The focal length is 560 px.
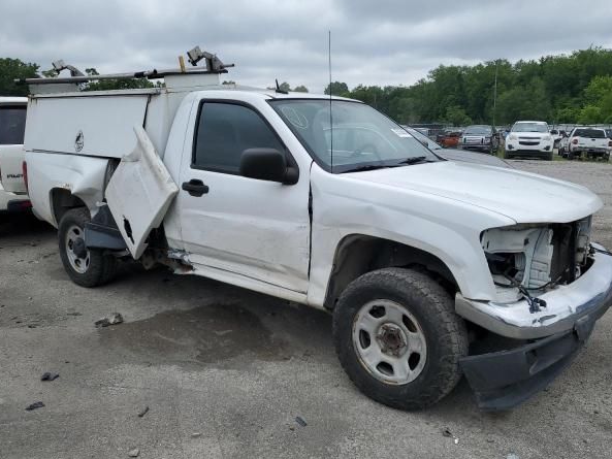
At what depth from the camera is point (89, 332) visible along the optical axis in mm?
4546

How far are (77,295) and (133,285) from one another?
1.80 feet

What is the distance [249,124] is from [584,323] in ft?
8.33

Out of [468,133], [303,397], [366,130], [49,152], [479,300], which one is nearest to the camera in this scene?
[479,300]

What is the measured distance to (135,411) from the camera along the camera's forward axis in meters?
3.33

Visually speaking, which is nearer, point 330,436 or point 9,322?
point 330,436

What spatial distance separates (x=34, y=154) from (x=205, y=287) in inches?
95.5

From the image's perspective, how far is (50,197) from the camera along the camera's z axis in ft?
19.3

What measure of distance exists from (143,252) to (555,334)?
339 centimetres

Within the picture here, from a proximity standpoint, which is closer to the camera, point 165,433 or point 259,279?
point 165,433

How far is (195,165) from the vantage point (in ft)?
14.2

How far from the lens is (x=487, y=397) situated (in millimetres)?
2993

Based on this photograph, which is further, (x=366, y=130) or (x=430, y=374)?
(x=366, y=130)

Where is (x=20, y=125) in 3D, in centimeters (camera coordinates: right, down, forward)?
(-374, -136, 731)

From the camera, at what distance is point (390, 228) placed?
10.5 feet

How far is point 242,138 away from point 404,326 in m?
1.85

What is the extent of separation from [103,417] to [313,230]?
1677 mm

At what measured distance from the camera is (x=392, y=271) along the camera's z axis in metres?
3.28

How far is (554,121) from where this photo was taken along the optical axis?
218 feet

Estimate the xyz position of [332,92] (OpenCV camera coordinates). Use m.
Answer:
(0.21, -1.08, 4.39)

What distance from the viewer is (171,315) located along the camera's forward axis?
491 cm

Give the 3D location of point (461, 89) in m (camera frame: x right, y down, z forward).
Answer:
(11.07, -9.97, 39.67)

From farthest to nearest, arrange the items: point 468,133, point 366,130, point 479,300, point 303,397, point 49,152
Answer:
point 468,133 → point 49,152 → point 366,130 → point 303,397 → point 479,300
